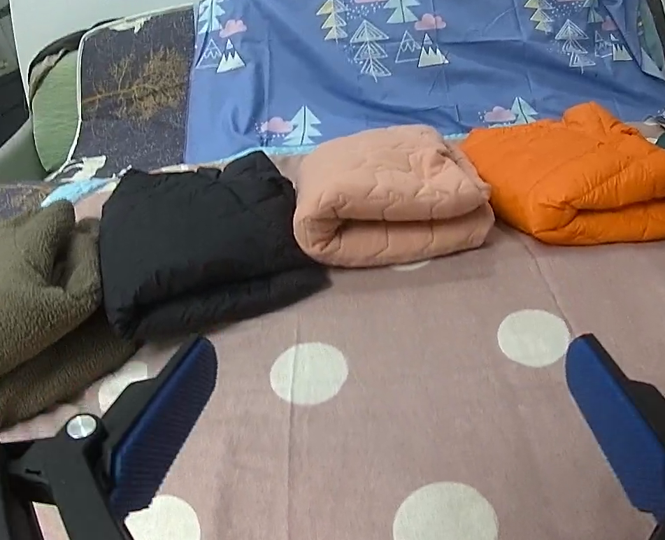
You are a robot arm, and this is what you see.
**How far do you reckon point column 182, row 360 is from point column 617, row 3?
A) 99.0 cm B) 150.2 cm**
B)

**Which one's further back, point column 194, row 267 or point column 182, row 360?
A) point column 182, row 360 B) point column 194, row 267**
B)

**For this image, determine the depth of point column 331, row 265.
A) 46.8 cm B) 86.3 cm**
A)

